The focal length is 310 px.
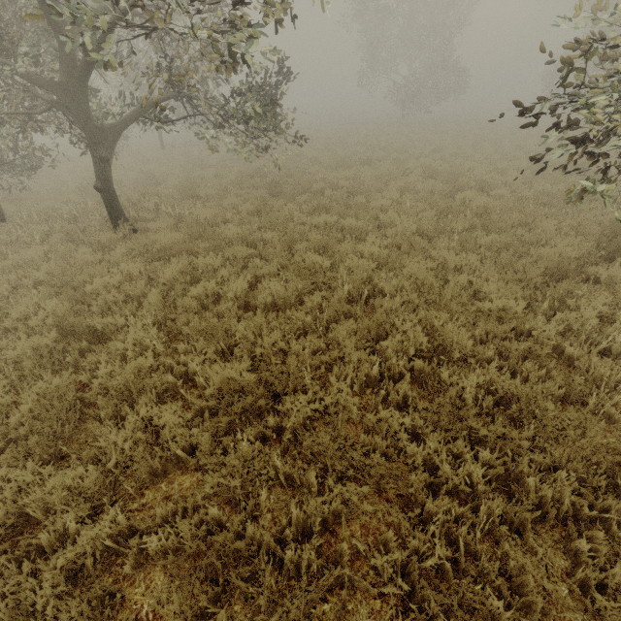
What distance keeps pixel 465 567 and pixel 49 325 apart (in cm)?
592

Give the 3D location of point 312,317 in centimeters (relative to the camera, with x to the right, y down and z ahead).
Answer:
(4, 12, 510)

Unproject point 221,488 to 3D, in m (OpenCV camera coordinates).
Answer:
(-0.82, 1.64, 2.85)

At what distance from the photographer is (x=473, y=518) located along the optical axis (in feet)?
8.69

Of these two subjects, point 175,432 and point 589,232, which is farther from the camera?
point 589,232

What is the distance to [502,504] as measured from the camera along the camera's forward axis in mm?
2551

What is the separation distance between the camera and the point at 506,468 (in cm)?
293

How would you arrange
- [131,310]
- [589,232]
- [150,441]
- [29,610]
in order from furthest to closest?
[589,232] > [131,310] > [150,441] > [29,610]

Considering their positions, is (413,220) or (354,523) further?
(413,220)

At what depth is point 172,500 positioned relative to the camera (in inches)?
114

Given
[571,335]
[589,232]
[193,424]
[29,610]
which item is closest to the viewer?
[29,610]

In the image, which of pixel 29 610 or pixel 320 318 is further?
pixel 320 318

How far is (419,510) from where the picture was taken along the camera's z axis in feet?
8.73

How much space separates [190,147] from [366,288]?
22409mm

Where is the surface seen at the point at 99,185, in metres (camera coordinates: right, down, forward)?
(-5.30, -3.13, 7.80)

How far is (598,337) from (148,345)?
6300mm

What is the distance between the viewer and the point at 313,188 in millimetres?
11172

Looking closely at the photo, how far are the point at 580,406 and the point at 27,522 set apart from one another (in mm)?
6017

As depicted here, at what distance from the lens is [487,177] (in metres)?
11.2

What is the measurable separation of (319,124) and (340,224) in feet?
101

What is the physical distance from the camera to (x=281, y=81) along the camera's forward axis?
9688 mm
